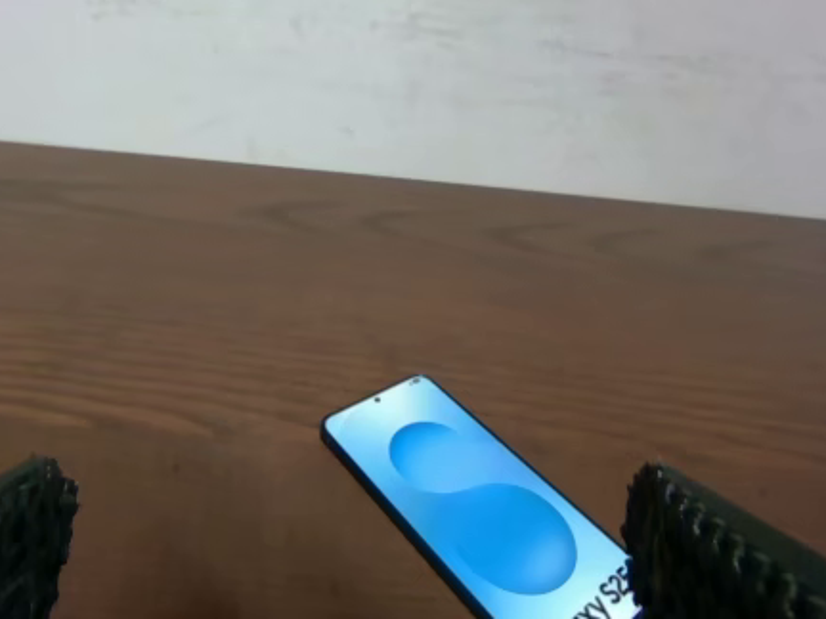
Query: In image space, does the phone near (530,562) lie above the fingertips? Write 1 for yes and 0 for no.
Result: 0
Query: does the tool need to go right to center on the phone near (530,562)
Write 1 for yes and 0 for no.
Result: 1
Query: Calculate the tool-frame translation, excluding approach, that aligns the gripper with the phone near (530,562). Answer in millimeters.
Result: 75 mm to the right and 153 mm down
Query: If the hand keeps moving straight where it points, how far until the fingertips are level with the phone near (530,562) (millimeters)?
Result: 112 mm
